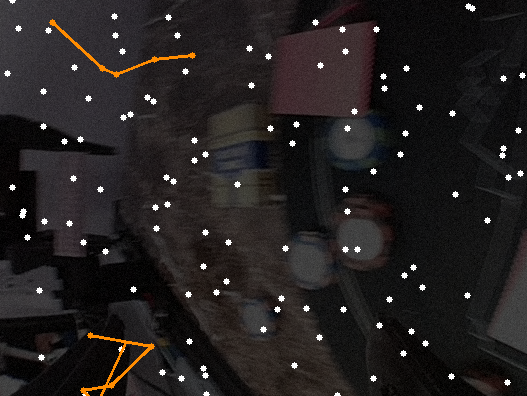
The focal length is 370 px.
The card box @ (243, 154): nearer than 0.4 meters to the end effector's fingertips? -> yes
